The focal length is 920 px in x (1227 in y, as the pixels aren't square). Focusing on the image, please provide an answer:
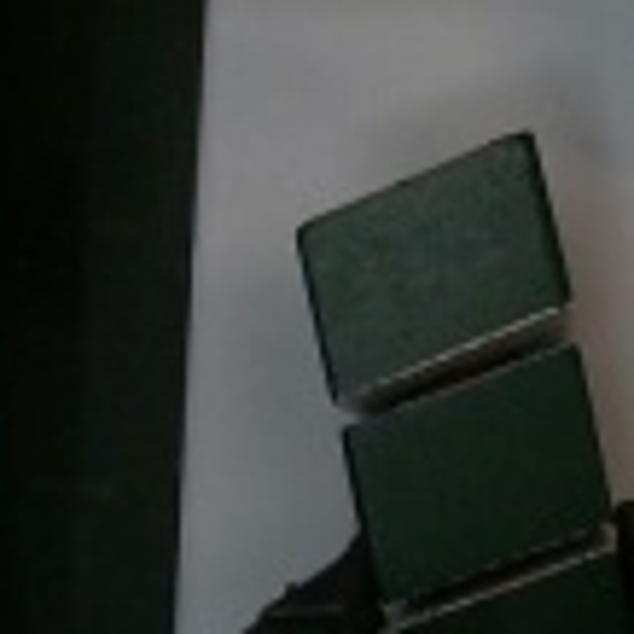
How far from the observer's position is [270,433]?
16.3 centimetres

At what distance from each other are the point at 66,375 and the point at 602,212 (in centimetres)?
10.5

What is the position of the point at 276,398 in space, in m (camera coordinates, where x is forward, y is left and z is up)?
(0.163, 0.007, -0.011)

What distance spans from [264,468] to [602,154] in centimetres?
7.1

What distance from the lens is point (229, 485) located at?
0.539 feet

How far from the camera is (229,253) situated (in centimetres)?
16.7

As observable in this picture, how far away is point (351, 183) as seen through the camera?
0.532 ft

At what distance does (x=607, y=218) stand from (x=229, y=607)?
0.274 feet

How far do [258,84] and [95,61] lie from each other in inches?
1.67

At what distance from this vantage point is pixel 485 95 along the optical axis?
158mm

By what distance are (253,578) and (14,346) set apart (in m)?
0.063

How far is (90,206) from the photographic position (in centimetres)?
19.0

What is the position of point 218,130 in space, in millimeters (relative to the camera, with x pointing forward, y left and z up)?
(169, 17, 24)

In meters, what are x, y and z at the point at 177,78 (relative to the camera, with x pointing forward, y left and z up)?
(0.189, 0.026, 0.035)

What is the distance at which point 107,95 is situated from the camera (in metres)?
0.192

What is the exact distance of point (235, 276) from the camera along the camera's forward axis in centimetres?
16.6

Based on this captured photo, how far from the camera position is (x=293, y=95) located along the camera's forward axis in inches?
6.51

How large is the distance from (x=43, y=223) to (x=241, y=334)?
5.1cm
